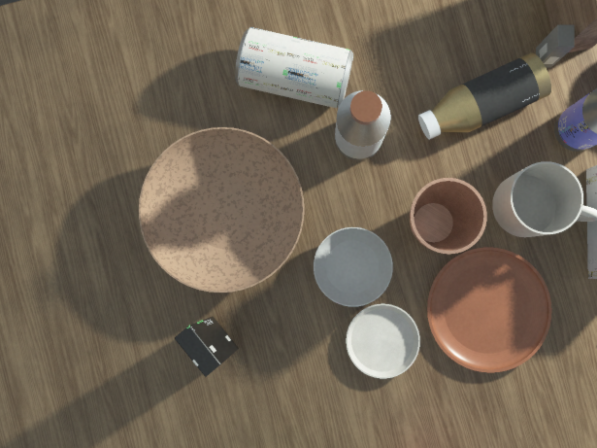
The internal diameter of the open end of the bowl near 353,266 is 85 mm.
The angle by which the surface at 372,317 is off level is 1 deg.
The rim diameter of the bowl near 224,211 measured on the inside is 176 mm.
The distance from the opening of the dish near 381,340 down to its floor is 10 mm.
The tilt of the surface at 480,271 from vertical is 90 deg.
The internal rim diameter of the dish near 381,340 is 79 mm.
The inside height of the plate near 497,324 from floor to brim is 9 mm.
